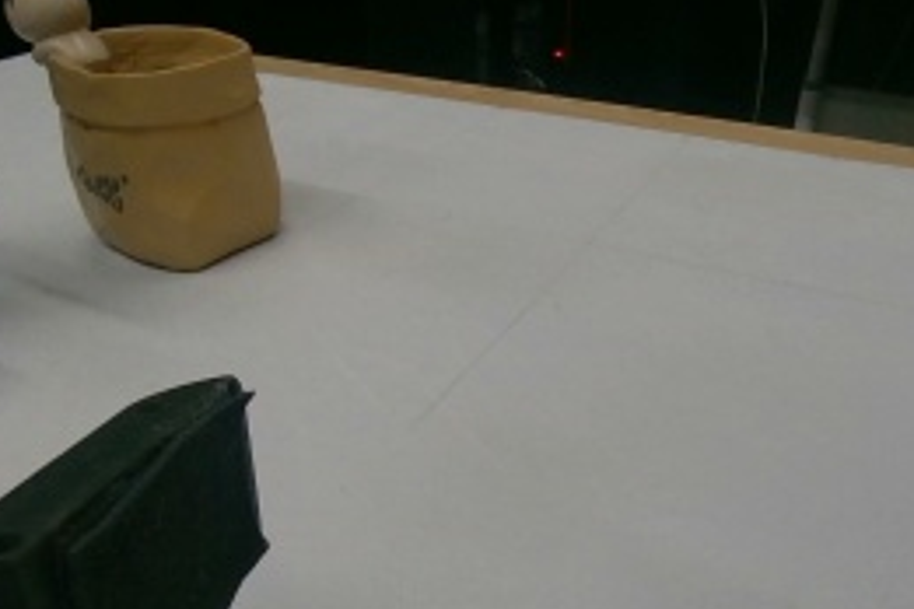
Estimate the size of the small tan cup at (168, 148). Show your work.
Real span ≈ 10.3 cm
Opposite edges: (140, 29), (196, 267)
Span in pixels = √((196 - 140)² + (267 - 29)²) = 244 px
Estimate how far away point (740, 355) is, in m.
0.261
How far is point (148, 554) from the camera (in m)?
0.067
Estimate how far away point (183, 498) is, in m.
0.072
